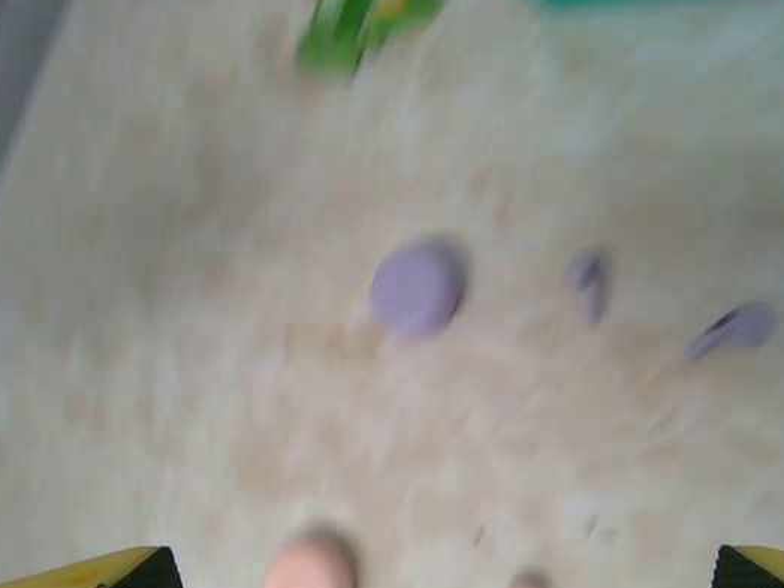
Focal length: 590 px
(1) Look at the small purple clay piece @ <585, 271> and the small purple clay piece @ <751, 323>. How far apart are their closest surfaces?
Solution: 4 centimetres.
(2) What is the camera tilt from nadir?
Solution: 39 degrees.
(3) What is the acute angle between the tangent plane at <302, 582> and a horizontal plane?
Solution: 12 degrees.
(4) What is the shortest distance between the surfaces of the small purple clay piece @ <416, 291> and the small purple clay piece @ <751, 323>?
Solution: 11 centimetres.
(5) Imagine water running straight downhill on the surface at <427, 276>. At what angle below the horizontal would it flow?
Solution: 4 degrees.
